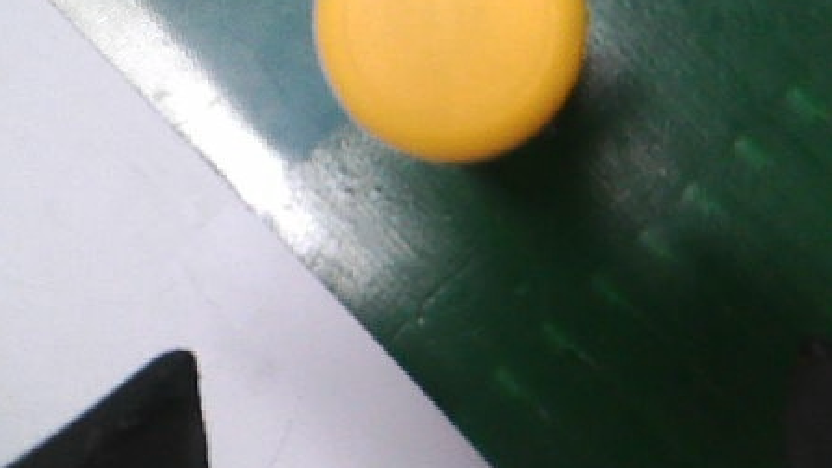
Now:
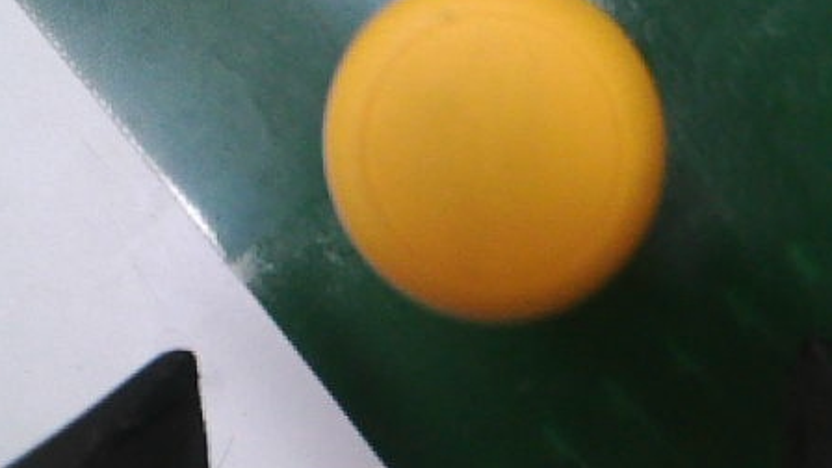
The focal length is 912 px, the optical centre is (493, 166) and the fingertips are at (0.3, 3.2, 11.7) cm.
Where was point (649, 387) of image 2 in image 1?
[633, 280]
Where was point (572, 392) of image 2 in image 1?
[567, 293]
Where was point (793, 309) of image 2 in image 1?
[750, 193]
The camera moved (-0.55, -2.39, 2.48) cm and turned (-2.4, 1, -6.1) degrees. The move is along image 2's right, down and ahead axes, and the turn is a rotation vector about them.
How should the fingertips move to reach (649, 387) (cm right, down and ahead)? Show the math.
Same point in image 1: (633, 280)
Lens distortion: small
With the camera's turn undone = (633, 280) rotated by (2.4, -1, 6.1) degrees = (605, 254)
Shift in y = 254 − 387 = -133 px
Pixels from centre = 254 − 166 = 88 px
Depth = (focal length × move down − pixels from centre × move ahead) / shift = (912 × (-2.39) − 88 × 2.48) / (-133) = (-2179.68 − 218.24) / (-133) = -2397.92 / (-133) = 18.0 cm
Right of the camera = (x − centre x) × depth / focal length = (649 − 493) × 18.0 / 912 = 3.1 cm
Down from the camera = (y − centre y) × depth / focal length = (387 − 166) × 18.0 / 912 = 4.4 cm
From the fingertips = (right, down, depth) − fingertips = (3.1, 4.4, 18.0) − (0.3, 3.2, 11.7) = (2.8, 1.2, 6.3) cm
Between the fingers? no
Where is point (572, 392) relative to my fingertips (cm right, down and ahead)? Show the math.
Same point in image 1: (567, 293)
Lens distortion: small
With the camera's turn undone = (567, 293) rotated by (2.4, -1, 6.1) degrees = (539, 260)
Shift in y = 260 − 392 = -132 px
Pixels from centre = 260 − 166 = 94 px
Depth = (focal length × move down − pixels from centre × move ahead) / shift = (912 × (-2.39) − 94 × 2.48) / (-132) = (-2179.68 − 233.12) / (-132) = -2412.8 / (-132) = 18.3 cm
Right of the camera = (x − centre x) × depth / focal length = (572 − 493) × 18.3 / 912 = 1.6 cm
Down from the camera = (y − centre y) × depth / focal length = (392 − 166) × 18.3 / 912 = 4.5 cm
From the fingertips = (right, down, depth) − fingertips = (1.6, 4.5, 18.3) − (0.3, 3.2, 11.7) = (1.3, 1.3, 6.6) cm
Between the fingers? no
